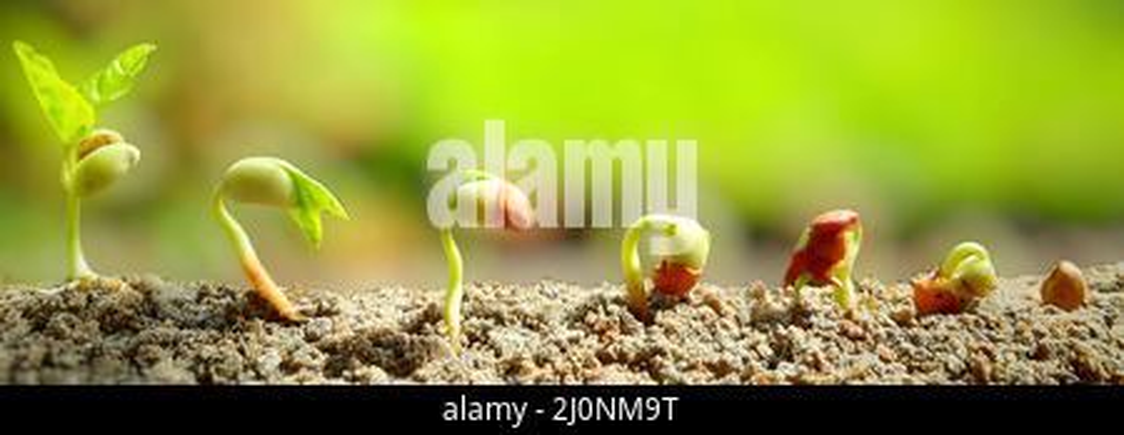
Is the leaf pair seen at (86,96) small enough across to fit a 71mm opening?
yes
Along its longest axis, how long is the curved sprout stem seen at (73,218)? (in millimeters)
37mm
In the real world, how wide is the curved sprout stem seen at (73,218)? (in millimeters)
4mm
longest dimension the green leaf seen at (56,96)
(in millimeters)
31mm
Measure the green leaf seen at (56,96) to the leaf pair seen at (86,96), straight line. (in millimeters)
10mm
